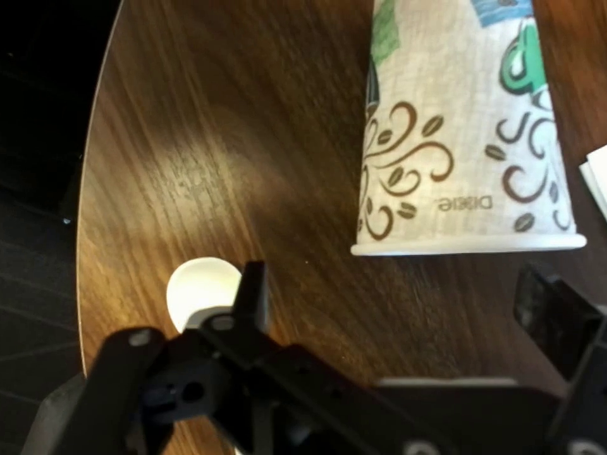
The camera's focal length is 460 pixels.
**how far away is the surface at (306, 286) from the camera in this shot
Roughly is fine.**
23 centimetres, roughly.

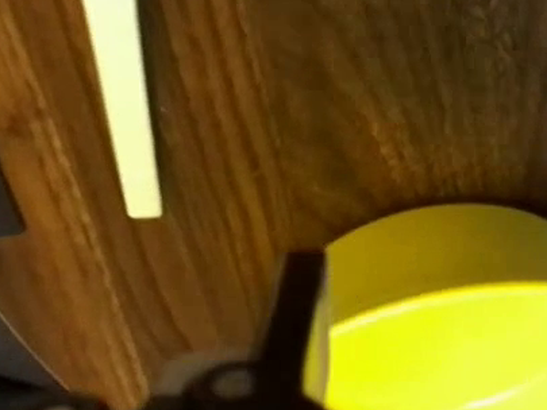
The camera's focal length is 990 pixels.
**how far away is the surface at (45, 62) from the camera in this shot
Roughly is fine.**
28 centimetres, roughly.

